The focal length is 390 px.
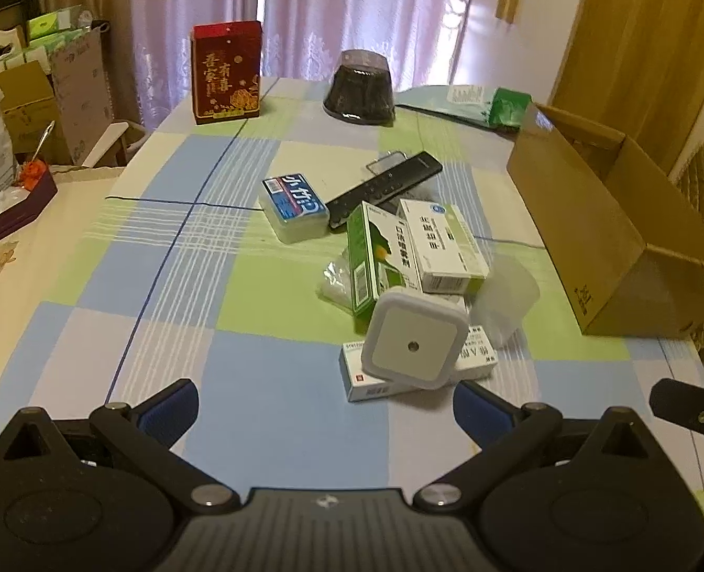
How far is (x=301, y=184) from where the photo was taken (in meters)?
0.42

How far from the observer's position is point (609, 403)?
314 mm

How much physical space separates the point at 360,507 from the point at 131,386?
273 millimetres

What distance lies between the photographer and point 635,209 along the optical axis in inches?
19.95

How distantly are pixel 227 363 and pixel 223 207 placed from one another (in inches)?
8.10

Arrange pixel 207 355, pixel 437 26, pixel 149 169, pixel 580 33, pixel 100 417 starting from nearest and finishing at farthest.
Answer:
1. pixel 100 417
2. pixel 207 355
3. pixel 149 169
4. pixel 580 33
5. pixel 437 26

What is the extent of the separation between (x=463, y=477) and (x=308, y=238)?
35.8 cm

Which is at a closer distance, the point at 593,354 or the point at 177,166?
the point at 593,354

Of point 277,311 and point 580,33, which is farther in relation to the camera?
point 580,33

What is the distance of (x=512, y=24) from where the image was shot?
2.936 feet

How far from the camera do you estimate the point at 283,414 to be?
27.5 cm

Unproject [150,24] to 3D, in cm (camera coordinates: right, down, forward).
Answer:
(-81.8, -109.5, 119.3)

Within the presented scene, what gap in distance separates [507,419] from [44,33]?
5.125 ft

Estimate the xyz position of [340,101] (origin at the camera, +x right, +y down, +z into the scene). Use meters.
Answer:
(-0.016, -0.308, 0.603)

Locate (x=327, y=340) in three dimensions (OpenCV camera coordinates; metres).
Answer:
(-0.021, 0.045, 0.326)

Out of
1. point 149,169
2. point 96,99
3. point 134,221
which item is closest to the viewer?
point 134,221

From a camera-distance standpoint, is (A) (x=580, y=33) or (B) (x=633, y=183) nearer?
(B) (x=633, y=183)

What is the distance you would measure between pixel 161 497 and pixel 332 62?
1.68 metres

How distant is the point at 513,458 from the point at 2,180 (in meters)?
1.20

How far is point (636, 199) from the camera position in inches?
19.78

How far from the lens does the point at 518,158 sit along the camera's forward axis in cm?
54.3

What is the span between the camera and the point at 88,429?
0.249 feet

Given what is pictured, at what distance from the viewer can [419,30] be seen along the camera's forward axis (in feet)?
4.28
